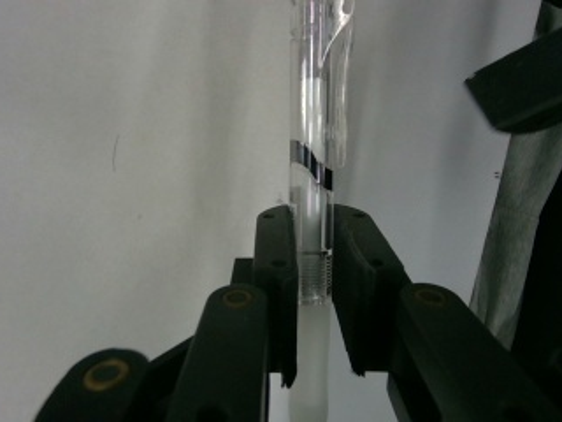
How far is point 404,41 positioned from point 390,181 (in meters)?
0.06

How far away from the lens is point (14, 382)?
0.497 ft

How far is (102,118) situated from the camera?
0.15m

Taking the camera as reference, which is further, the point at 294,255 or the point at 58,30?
the point at 58,30

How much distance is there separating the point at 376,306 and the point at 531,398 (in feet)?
0.09

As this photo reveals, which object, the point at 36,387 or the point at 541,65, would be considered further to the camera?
the point at 36,387

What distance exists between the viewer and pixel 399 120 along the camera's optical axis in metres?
0.16

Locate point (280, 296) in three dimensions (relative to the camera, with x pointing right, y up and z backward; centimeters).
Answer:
(0.0, -1.6, -7.1)

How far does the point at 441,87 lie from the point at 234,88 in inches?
3.38

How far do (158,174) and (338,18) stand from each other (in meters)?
0.10

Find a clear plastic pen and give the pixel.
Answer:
(315, 132)

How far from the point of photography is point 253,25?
15.2 centimetres

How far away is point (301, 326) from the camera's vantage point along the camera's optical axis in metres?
0.09

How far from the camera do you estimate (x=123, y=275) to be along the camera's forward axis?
15.3 centimetres

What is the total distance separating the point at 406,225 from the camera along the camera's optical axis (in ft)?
0.52

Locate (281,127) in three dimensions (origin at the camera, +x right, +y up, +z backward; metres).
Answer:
(0.000, 0.034, -0.155)

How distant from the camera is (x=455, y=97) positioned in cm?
15.8
